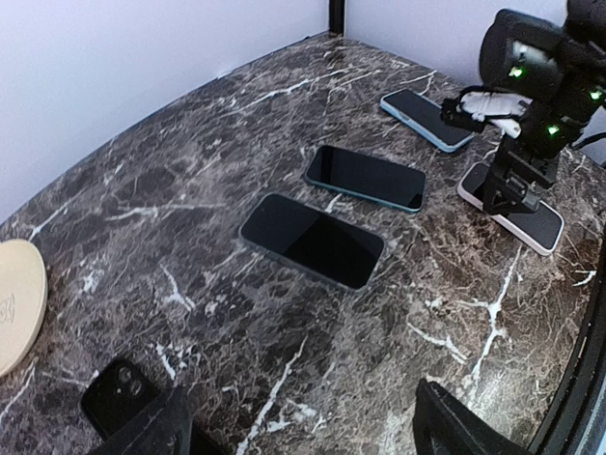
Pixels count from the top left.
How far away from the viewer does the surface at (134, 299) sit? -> approximately 12.5 inches
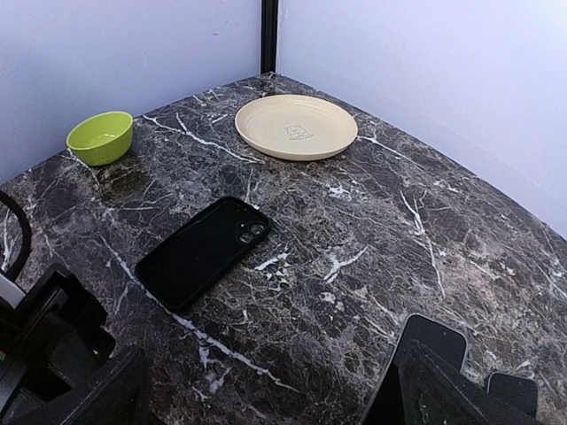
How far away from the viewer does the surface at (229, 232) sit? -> approximately 13.4 inches
